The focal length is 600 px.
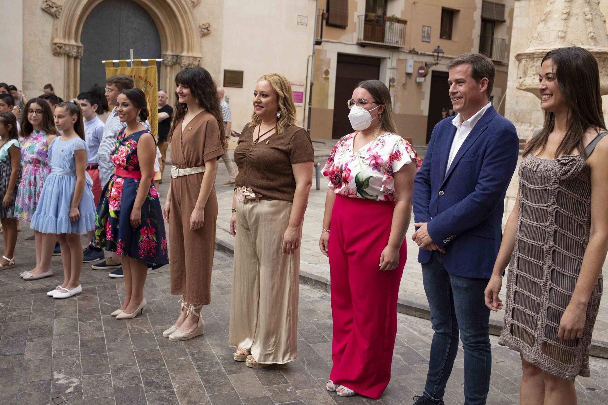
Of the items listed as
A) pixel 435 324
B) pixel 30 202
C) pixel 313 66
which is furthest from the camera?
pixel 313 66

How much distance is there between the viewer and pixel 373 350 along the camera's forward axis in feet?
12.1

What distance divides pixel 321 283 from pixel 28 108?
354 centimetres

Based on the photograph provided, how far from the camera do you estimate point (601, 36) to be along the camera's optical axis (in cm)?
681

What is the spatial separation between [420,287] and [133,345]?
2819 millimetres

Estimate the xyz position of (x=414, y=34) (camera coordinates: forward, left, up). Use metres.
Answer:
(28.03, -5.18, 7.87)

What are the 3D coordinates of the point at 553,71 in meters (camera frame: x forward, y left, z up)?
(2.67, -1.11, 0.58)

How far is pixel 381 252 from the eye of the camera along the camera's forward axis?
3.60m

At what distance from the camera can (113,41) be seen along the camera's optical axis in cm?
1780

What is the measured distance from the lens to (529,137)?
298 centimetres

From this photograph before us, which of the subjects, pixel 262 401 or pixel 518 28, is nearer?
pixel 262 401

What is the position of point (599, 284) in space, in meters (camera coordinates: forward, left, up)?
(2.67, -1.31, -0.36)

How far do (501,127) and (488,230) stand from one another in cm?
54

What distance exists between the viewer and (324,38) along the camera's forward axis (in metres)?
25.9

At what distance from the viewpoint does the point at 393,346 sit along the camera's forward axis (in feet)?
12.9

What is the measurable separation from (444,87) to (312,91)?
32.2 feet

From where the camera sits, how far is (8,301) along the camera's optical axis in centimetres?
529

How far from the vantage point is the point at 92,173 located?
7004 mm

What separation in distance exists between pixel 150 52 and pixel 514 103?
11.5m

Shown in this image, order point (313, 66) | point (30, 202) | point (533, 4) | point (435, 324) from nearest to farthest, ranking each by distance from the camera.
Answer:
1. point (435, 324)
2. point (30, 202)
3. point (533, 4)
4. point (313, 66)

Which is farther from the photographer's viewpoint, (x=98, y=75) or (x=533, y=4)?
(x=98, y=75)

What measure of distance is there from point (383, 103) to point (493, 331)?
7.81 feet

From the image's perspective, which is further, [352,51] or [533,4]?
[352,51]
